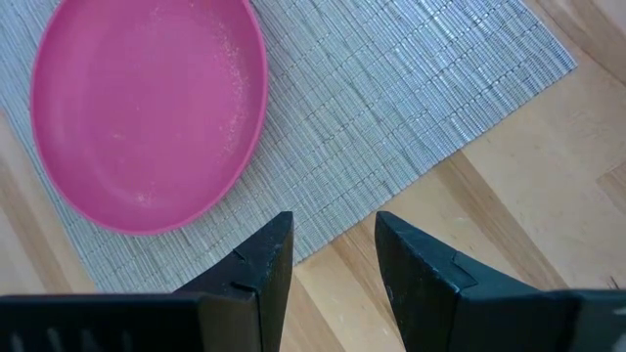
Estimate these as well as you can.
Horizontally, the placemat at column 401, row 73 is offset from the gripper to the right.
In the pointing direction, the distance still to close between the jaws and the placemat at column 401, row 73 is 107 mm.
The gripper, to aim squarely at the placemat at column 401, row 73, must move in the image up.
